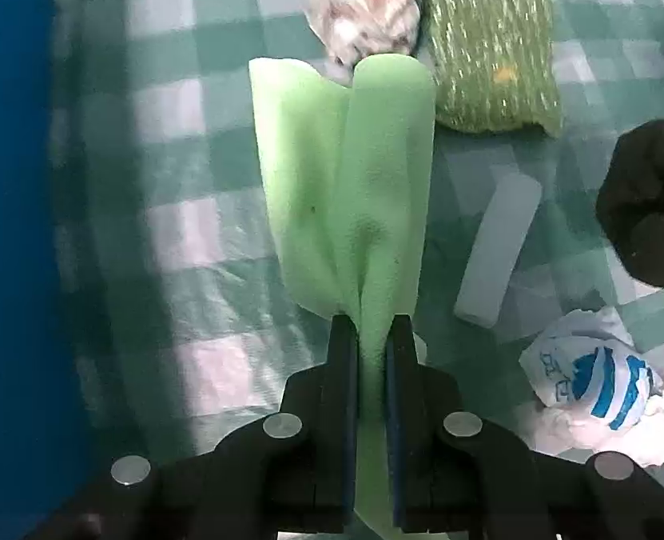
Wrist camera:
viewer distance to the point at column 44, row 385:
15.3cm
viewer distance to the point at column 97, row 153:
20.2cm
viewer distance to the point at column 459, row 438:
8.0cm
